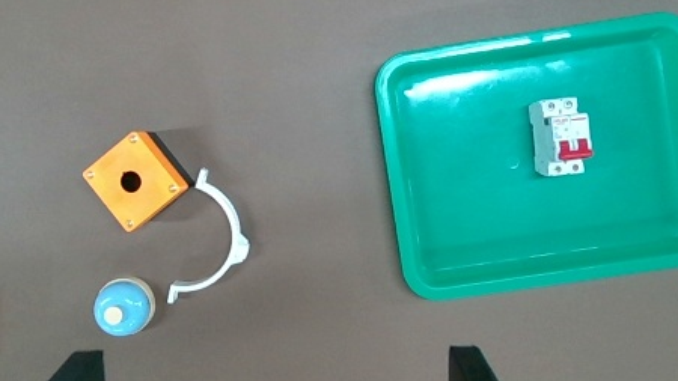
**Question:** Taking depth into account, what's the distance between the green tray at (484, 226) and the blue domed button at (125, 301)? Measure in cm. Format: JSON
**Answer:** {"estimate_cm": 39.7}

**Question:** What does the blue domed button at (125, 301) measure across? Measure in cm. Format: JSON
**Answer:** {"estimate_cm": 6.3}

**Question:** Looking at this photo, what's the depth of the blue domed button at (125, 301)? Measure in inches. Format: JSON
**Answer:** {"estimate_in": 24.6}

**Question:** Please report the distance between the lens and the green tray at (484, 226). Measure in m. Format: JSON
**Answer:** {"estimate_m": 0.637}

